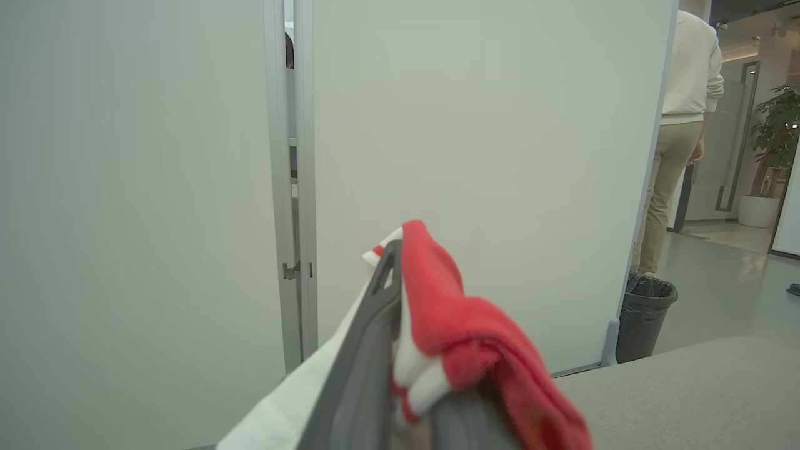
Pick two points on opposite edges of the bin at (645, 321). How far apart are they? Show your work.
Real size ≈ 14.1 cm
Edge pixels: (620, 316), (662, 325)
Size in pixels = sqrt((662 - 620)^2 + (325 - 316)^2) = 43 px
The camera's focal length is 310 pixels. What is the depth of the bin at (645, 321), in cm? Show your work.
Distance = focal length * real size / size in pixels = 310 * 14.1 / 43 = 101.7 cm
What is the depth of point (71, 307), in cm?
54.4
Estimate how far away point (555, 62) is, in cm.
74.6
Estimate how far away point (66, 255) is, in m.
0.53
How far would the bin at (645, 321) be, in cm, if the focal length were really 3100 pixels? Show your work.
Distance = focal length * real size / size in pixels = 3100 * 14.1 / 43 = 1016.5 cm
